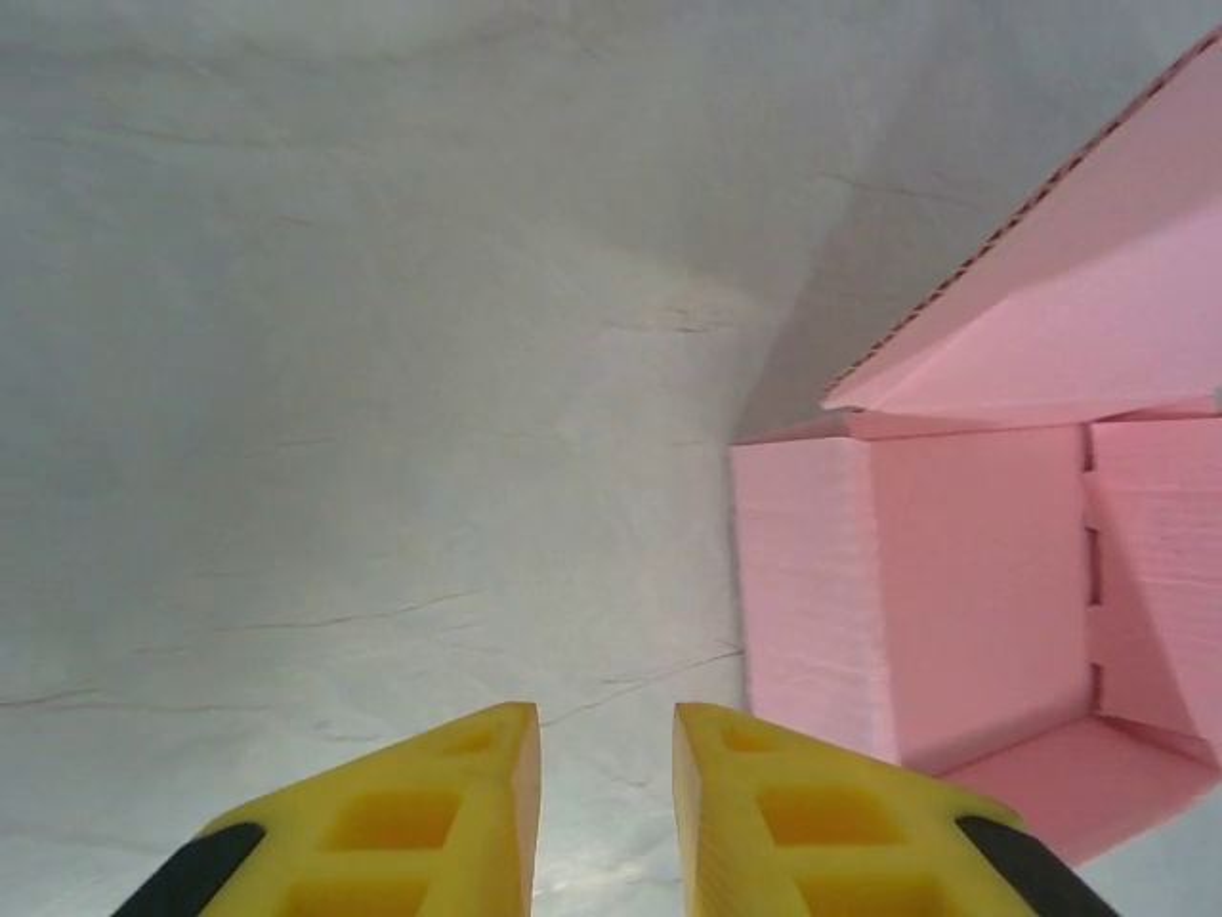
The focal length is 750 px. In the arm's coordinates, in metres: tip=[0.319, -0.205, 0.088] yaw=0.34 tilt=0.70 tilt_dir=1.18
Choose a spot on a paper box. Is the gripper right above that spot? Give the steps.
Paper box: at (982, 549)
Going straight down, the gripper lands at: (439, 649)
Gap right in the image: about 0.167 m
Gap up in the image: about 0.013 m
Image right, in the arm's axes = (cos(yaw), sin(yaw)) = (cos(0.34), sin(0.34)) = (0.943, 0.333)
Image up, in the arm's axes = (-sin(yaw), cos(yaw)) = (-0.333, 0.943)
Move = gap right * image right + gap up * image up = 0.167 * (0.943, 0.333) + 0.013 * (-0.333, 0.943) = (0.153, 0.068) m
Target = tip + move = (0.319, -0.205) + (0.153, 0.068) = (0.472, -0.137) m
Distance to move = sqrt(0.153^2 + 0.068^2) = 0.167 m
Lined up (within 0.02 m)? 0.167 >= 0.02, so no
